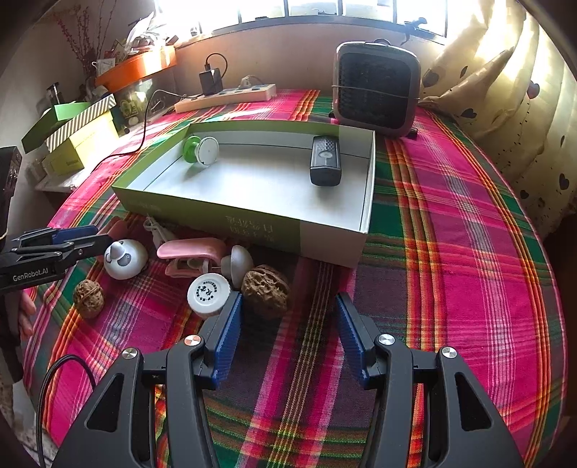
Q: I'd like the distance from the camera to the box at (257,195). (Unit: inches)
A: Looking through the camera, the box at (257,195) is about 7.6 inches away.
Q: Find the distance between the walnut at (265,288) and the camera. (Unit: inches)
A: The z-distance from the camera to the walnut at (265,288) is 4.4 inches.
Q: The walnut at (265,288) — how wide is it in reality (inches)?
A: For the walnut at (265,288), the width is 1.1 inches.
